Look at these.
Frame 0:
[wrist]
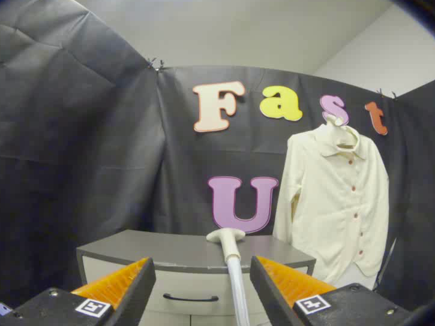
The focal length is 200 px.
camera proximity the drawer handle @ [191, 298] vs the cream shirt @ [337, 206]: The drawer handle
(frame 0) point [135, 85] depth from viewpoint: 78.3 centimetres
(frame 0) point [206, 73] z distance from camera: 102.6 centimetres
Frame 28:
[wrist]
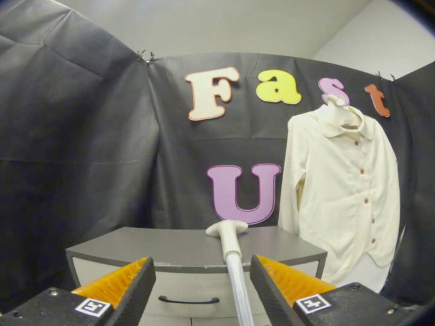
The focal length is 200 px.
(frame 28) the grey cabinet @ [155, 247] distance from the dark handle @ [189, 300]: 15.8 centimetres
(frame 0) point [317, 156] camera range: 55.4 centimetres
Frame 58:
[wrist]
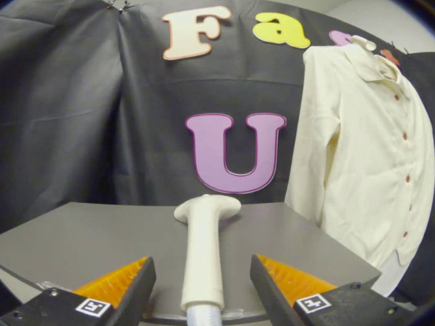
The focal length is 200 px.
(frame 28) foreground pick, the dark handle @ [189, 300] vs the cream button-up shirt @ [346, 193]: The dark handle
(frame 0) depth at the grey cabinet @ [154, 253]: 37.7 centimetres
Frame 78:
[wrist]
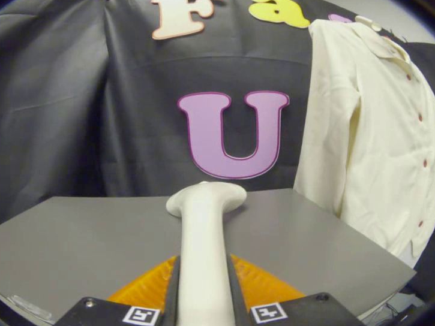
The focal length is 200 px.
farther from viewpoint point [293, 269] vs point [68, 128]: Point [68, 128]
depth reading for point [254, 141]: 56.8 centimetres
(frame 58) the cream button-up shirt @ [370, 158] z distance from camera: 25.9 centimetres
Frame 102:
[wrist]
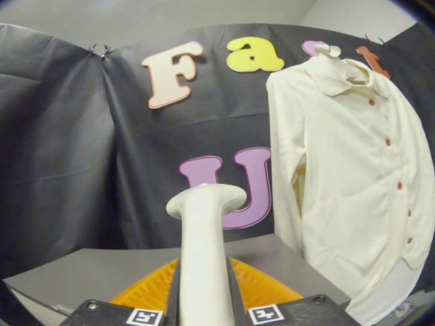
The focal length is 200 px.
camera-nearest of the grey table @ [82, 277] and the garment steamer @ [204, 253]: The garment steamer
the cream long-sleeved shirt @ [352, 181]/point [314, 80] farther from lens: Point [314, 80]
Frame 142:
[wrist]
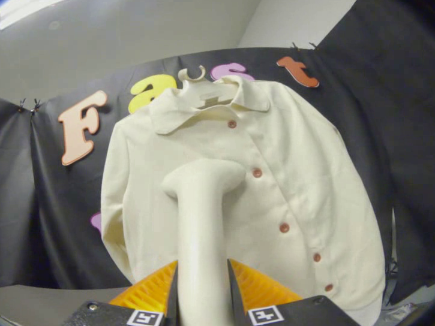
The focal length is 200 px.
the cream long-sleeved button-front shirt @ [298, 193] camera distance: 27.8 centimetres
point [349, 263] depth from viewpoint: 22.3 centimetres
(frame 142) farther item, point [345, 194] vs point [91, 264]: Point [91, 264]
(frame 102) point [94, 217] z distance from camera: 49.0 centimetres
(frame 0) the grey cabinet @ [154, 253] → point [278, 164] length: 71.1 centimetres
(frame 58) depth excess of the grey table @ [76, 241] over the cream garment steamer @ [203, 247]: 3.4 centimetres
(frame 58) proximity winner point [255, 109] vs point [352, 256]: Point [352, 256]
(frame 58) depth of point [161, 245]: 22.0 centimetres
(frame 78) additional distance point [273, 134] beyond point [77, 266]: 42.8 centimetres
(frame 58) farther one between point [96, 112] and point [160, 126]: Point [160, 126]
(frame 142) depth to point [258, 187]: 28.2 centimetres
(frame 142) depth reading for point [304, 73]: 90.3 centimetres
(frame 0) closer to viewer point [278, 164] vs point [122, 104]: Point [122, 104]
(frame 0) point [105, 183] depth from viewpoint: 59.5 centimetres
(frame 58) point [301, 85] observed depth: 60.2 centimetres
